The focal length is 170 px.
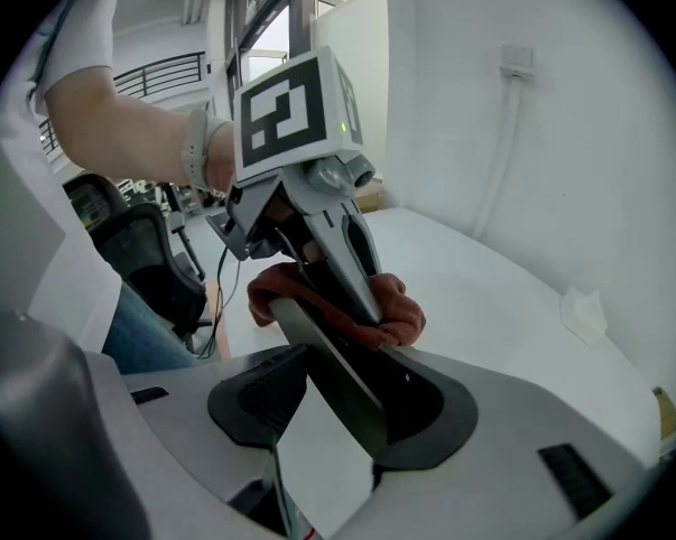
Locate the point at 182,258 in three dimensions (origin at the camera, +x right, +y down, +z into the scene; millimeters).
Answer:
(-845, -55, 728)

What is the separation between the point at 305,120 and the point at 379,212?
0.508 metres

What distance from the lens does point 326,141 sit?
0.248ft

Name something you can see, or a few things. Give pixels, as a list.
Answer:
- white table (502, 303)

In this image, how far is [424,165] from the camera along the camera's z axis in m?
0.451

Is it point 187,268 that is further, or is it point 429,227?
point 187,268

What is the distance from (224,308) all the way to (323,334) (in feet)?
0.895

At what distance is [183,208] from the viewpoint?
2316 mm

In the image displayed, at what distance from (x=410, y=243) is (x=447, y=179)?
257 millimetres

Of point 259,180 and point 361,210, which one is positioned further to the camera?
point 361,210

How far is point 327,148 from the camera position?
3.04 inches

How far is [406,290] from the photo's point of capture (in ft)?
0.950

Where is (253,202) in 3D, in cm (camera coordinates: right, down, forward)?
(-5.5, -4.4, 10.0)

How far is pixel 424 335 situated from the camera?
8.66 inches

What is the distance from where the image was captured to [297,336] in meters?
0.099

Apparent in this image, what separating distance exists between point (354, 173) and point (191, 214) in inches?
147.44

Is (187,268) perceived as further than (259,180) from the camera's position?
Yes

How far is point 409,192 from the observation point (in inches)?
21.12
